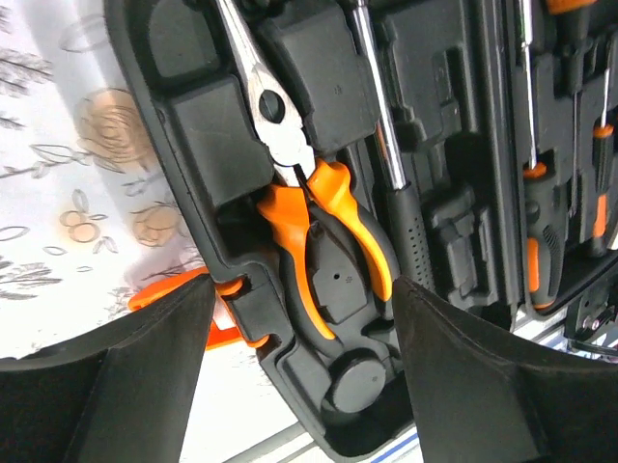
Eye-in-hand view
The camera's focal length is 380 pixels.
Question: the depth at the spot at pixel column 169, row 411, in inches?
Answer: roughly 3.9 inches

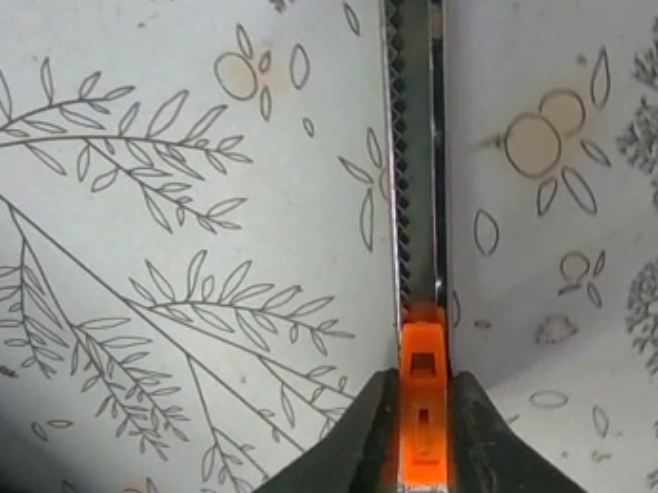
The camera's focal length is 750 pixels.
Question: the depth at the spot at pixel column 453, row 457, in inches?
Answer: roughly 5.1 inches

